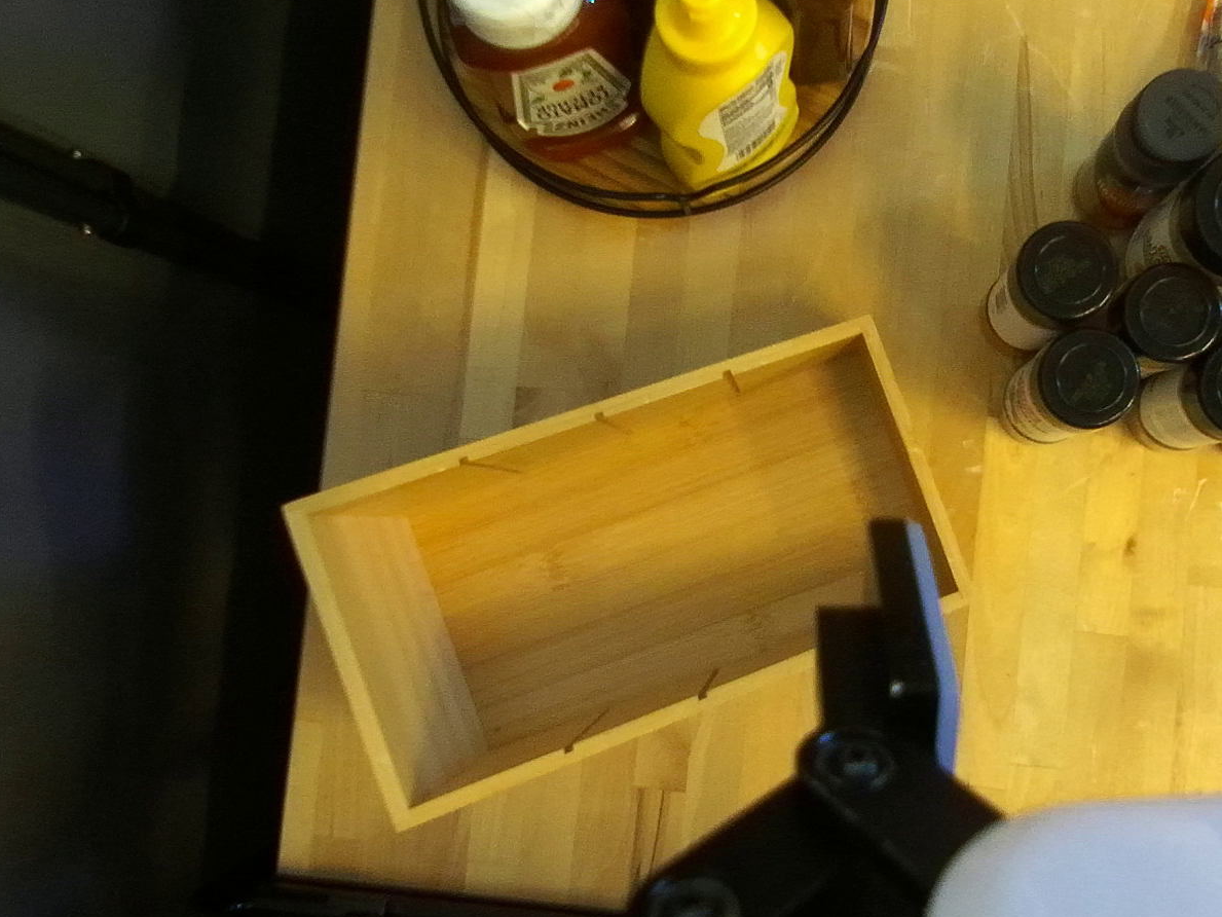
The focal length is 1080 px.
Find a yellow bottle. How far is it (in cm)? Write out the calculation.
Pixel: (720, 101)
Edge pixels: (640, 77), (787, 69)
Apparent span = sqrt((787 - 640)^2 + (77 - 69)^2) = 147 px
Physical span: about 6.6 cm
Distance from the camera = focal length * physical span / apparent span = 1080 * 6.6 / 147 = 48.5 cm
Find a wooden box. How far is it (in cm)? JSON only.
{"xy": [577, 572], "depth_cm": 57.2}
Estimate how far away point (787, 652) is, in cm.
52.4
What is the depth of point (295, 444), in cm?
83.1
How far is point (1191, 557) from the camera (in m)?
0.570
